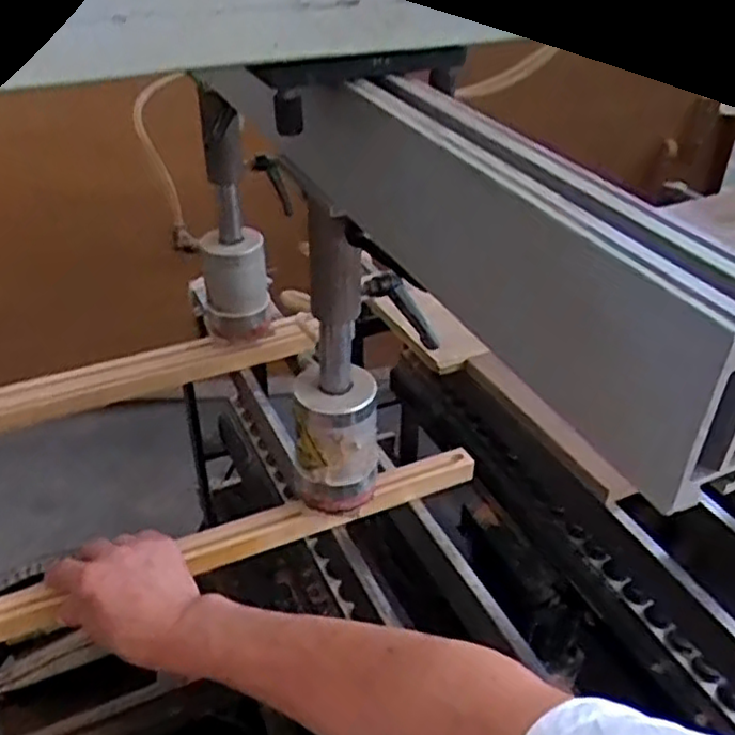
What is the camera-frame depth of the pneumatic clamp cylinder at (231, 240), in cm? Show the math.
Edges: (215, 92), (238, 339)
Actual span parallel to the image plane ≈ 26.2 cm
Apparent span = √((238 - 215)² + (339 - 92)²) = 248 px
Focal length ≈ 740 px
Distance from the camera = focal length × actual span / apparent span = 740 × 26.2 / 248 = 78.2 cm
